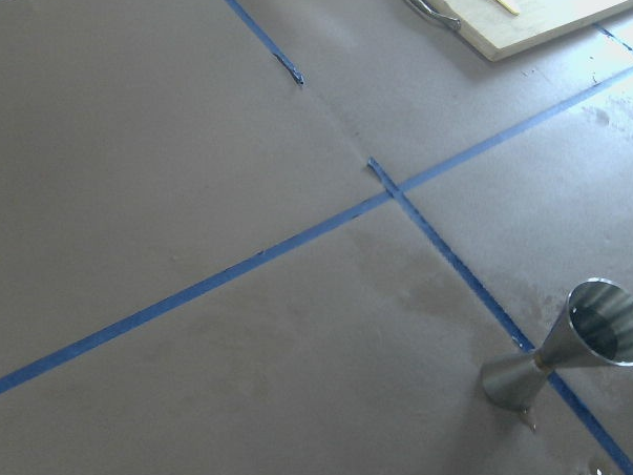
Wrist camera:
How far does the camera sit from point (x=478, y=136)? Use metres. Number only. 0.486
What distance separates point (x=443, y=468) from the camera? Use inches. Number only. 12.4
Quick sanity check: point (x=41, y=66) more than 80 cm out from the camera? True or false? False
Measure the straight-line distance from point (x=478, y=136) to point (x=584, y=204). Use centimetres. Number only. 11.6
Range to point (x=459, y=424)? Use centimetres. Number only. 33.3
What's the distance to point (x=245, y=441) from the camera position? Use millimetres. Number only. 308
